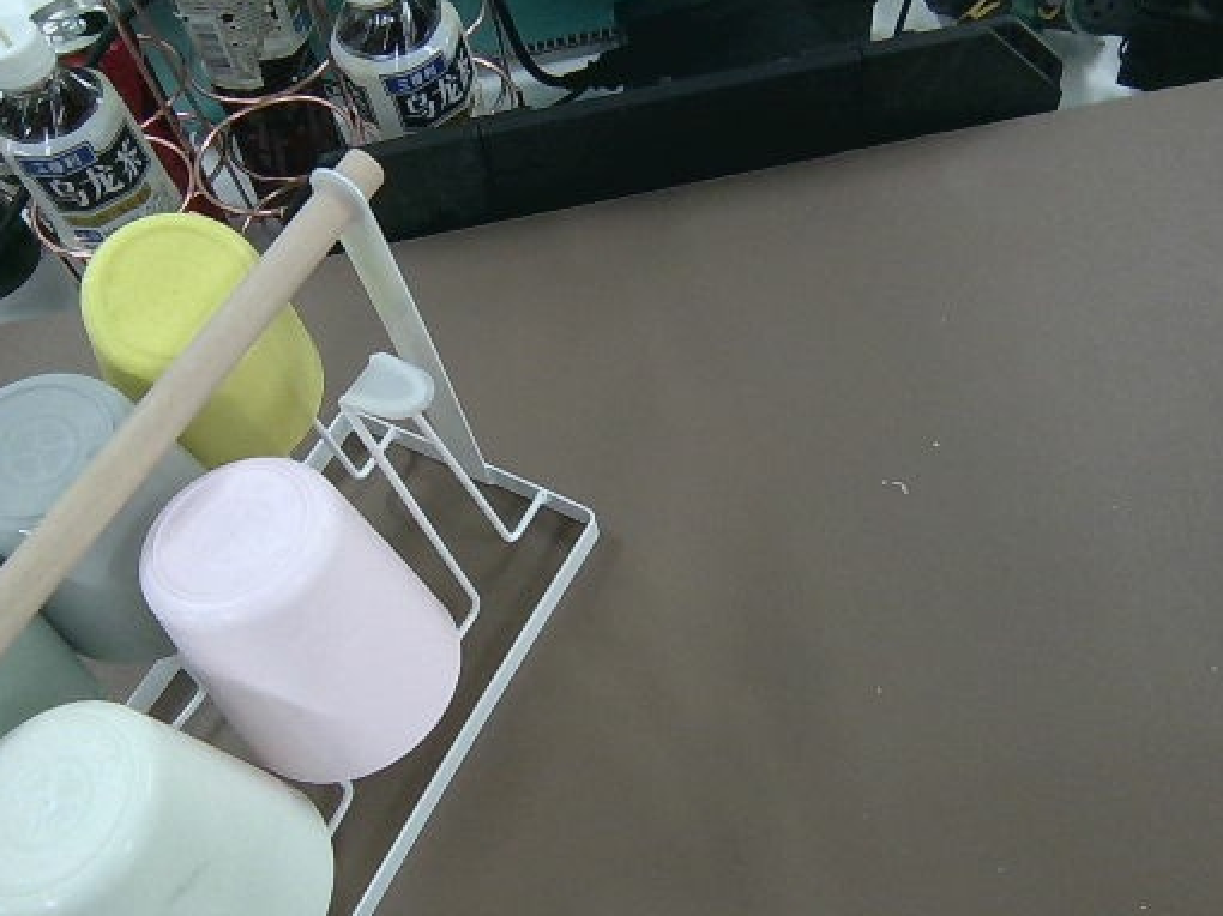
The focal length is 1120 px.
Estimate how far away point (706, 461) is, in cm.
48.0
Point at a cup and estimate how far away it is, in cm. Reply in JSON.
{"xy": [305, 627], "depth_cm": 29.5}
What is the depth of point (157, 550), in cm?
29.7
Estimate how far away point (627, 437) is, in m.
0.49
